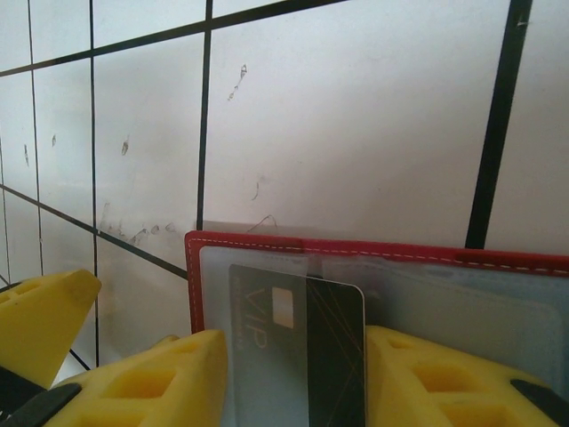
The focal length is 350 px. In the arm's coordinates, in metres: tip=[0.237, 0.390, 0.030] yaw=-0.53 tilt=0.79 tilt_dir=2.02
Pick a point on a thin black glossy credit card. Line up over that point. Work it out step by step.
Thin black glossy credit card: at (297, 325)
Spot straight below the gripper: (320, 332)
Gap right in the image ≈ -0.008 m
Gap up in the image ≈ 0.000 m
Image right, in the arm's axes = (cos(yaw), sin(yaw)) = (cos(-0.53), sin(-0.53)) = (0.863, -0.506)
Image up, in the arm's axes = (-sin(yaw), cos(yaw)) = (0.506, 0.863)
Move = gap right × image right + gap up × image up = -0.008 × (0.863, -0.506) + 0.000 × (0.506, 0.863) = (-0.007, 0.004) m
New position = tip + move = (0.237, 0.390) + (-0.007, 0.004) = (0.230, 0.394) m
Distance to move = √((-0.007)² + 0.004²) = 0.008 m
Already lined up (within 0.02 m)? 0.008 < 0.02, so yes
